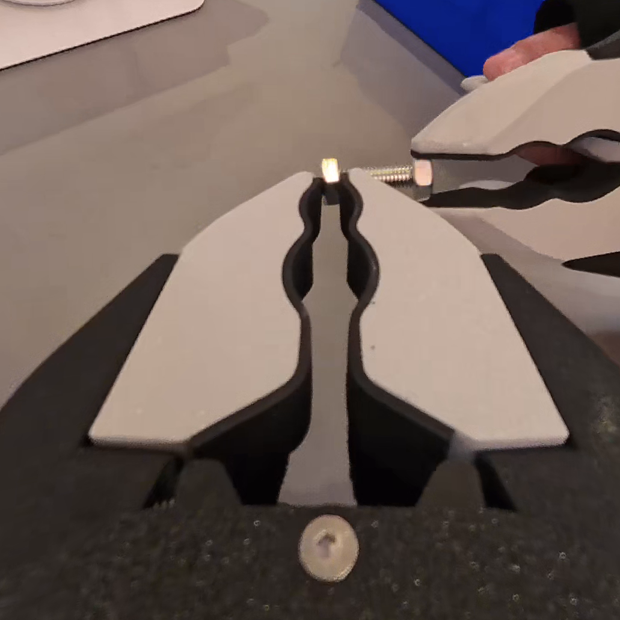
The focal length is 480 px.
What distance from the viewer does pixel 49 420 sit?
7.2cm

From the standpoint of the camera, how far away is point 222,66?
14.11 inches

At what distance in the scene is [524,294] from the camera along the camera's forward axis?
0.085m

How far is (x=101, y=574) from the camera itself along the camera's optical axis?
0.055 metres

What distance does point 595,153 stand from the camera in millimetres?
168

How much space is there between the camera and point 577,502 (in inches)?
2.38

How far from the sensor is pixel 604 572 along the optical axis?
5.2 cm

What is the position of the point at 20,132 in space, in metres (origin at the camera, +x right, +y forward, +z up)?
(-0.180, 0.297, 0.116)

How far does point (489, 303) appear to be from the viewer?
8.3 cm

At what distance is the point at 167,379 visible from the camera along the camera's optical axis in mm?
75

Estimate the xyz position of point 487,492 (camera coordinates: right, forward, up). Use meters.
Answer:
(0.022, 0.065, -0.021)
